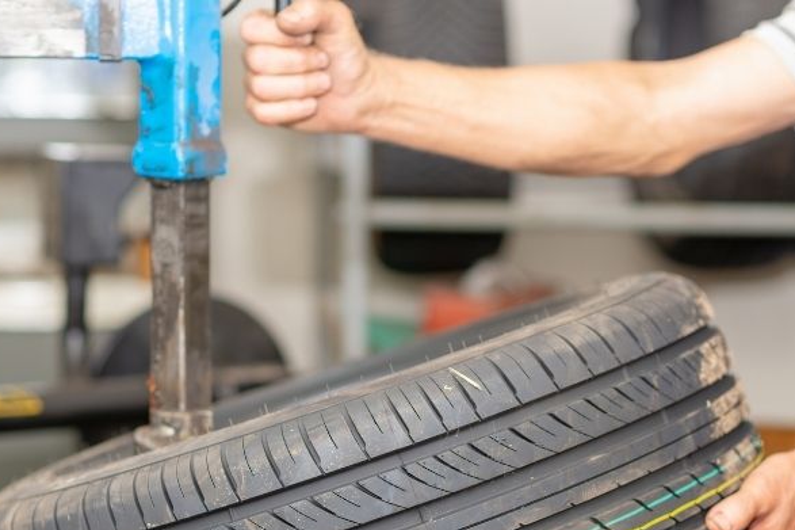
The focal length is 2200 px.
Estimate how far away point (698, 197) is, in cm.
319.1
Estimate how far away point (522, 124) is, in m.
2.066
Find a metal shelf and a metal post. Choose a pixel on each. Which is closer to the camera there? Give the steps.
Metal shelf: pixel (535, 218), depth ≈ 316.5 cm
Metal post: pixel (179, 316), depth ≈ 176.4 cm
Comparison: 176.4 < 316.5
Answer: metal post
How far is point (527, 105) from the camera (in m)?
2.070
